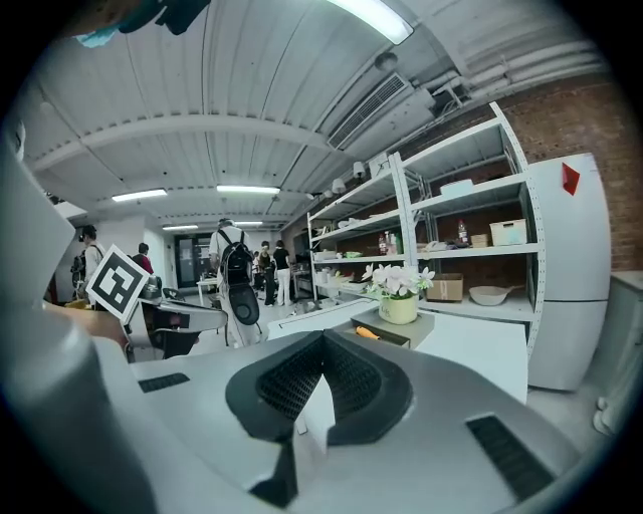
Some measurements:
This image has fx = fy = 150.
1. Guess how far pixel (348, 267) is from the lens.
approximately 293 cm
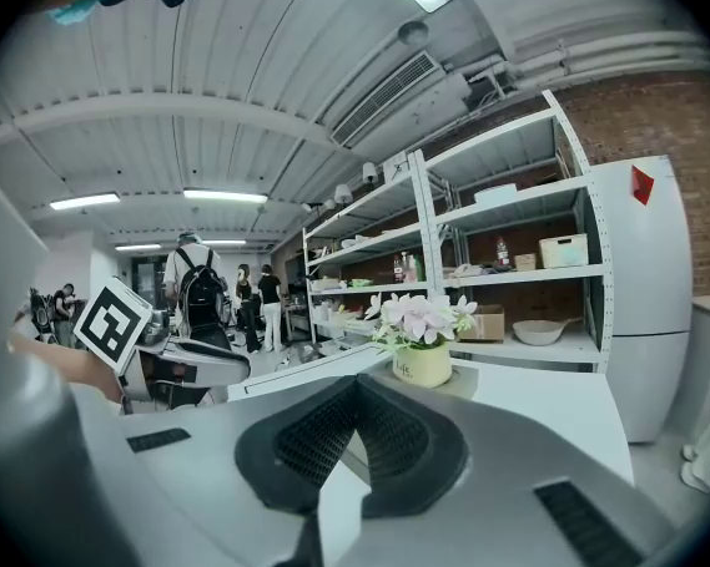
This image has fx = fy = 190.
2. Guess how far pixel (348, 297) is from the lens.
approximately 290 cm
